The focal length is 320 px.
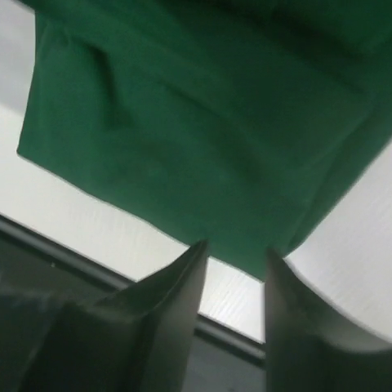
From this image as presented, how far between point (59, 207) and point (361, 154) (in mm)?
235

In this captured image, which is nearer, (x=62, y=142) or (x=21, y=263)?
(x=62, y=142)

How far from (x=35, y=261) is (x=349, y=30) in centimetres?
32.6

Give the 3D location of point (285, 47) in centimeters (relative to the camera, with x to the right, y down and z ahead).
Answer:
(4.6, -7.7, 16.2)

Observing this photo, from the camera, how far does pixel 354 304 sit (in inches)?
10.55

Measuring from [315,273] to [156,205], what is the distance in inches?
5.61

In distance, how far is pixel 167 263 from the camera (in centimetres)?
28.6

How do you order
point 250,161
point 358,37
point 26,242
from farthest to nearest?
point 26,242
point 250,161
point 358,37

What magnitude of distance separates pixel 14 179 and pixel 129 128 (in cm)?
12.9

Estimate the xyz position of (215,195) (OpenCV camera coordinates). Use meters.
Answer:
(0.014, 0.000, 0.219)

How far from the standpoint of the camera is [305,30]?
15.5cm

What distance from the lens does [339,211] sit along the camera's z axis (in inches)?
8.69

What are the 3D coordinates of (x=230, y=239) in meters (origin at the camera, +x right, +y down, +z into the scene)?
(0.026, 0.032, 0.231)

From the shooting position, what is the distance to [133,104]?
196mm

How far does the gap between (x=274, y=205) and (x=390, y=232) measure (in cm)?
9.1

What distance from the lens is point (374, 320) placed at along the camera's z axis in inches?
10.77

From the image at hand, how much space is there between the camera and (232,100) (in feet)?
0.604

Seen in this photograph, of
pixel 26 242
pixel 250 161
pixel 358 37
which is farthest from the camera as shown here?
pixel 26 242

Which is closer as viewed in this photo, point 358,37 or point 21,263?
point 358,37

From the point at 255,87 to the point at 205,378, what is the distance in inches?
13.59

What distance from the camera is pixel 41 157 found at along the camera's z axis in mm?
228

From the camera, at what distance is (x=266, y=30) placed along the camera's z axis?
0.160 meters

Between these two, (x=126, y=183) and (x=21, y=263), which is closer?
(x=126, y=183)
